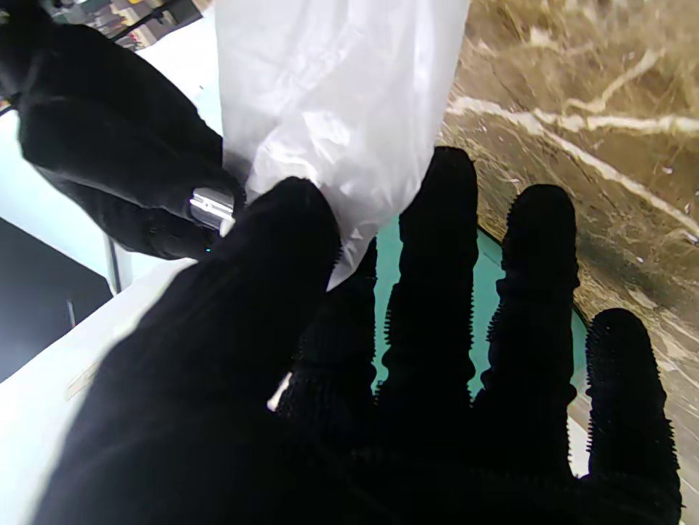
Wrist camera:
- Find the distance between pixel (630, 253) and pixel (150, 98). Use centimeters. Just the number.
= 22.2
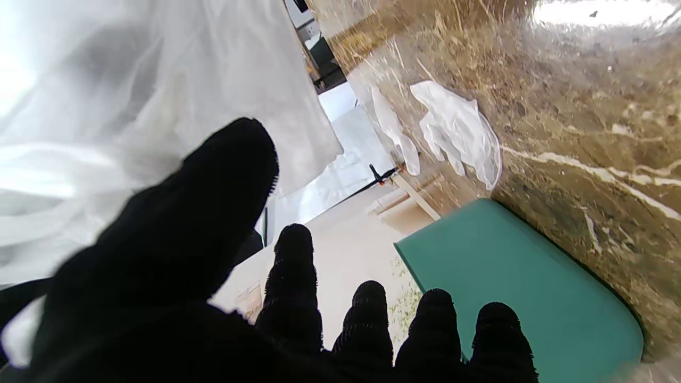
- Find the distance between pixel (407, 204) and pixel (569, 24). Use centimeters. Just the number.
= 96.8
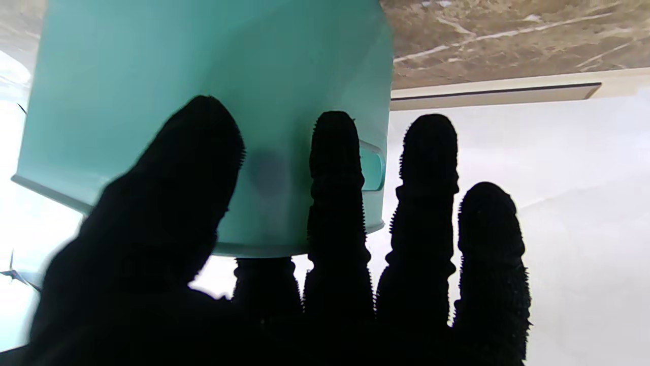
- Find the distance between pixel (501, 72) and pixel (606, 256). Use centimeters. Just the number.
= 23.6
